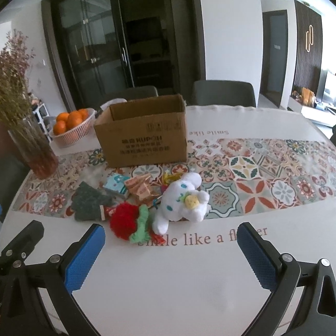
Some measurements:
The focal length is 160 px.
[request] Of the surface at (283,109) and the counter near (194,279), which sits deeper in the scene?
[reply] It would be the surface at (283,109).
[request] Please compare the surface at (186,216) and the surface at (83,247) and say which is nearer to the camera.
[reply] The surface at (83,247) sits closer.
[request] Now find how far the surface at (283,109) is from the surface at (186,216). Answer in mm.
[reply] Close to 3143 millimetres.
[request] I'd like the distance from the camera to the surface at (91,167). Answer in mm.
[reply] It's about 491 millimetres away.
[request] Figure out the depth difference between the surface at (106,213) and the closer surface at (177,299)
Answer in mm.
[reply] Just about 115 millimetres.
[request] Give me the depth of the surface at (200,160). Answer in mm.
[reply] 455 millimetres or so.
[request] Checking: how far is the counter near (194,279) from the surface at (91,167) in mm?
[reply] I get 447 millimetres.
